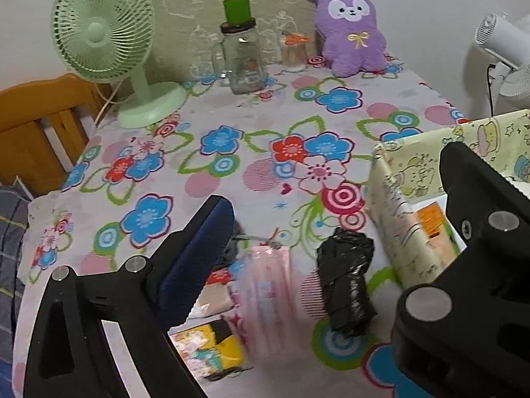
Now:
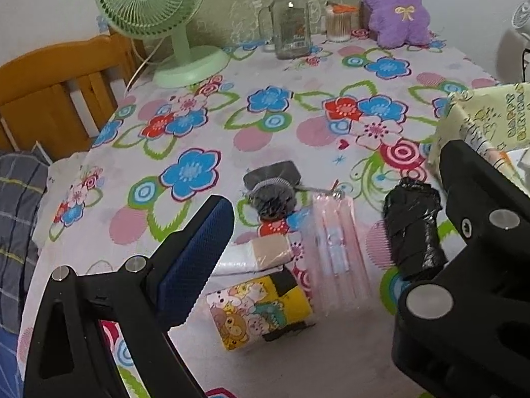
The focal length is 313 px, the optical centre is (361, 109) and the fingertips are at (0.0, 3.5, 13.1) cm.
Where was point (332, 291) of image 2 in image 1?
[264, 340]
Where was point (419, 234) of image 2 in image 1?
[345, 289]
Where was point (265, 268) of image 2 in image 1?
[208, 315]
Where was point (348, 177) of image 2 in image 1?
[288, 225]
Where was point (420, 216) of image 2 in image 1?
[345, 271]
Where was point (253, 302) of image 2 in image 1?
[195, 348]
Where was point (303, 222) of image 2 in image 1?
[242, 272]
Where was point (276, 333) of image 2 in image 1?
[216, 376]
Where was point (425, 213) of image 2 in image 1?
[351, 269]
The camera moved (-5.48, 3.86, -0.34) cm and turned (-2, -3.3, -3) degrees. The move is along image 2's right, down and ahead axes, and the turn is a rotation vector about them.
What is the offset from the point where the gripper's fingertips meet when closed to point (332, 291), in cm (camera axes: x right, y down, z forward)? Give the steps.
Same point in image 1: (264, 340)
Lens distortion: too large to triangulate
Depth by eye ≈ 20.4 cm
Right of the camera ≈ -2.2 cm
Down from the camera ≈ 13.5 cm
Offset = (right, down, depth) - fingertips = (-2.2, 13.5, 20.4) - (0.0, 3.5, 13.1) = (-2.2, 10.0, 7.3) cm
Between the fingers? no
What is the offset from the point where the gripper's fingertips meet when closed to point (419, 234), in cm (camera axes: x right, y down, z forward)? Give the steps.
Same point in image 1: (345, 289)
Lens distortion: too large to triangulate
Depth by eye ≈ 23.8 cm
Right of the camera ≈ 4.8 cm
Down from the camera ≈ 10.2 cm
Offset = (right, down, depth) - fingertips = (4.8, 10.2, 23.8) - (0.0, 3.5, 13.1) = (4.8, 6.7, 10.7) cm
Between the fingers? no
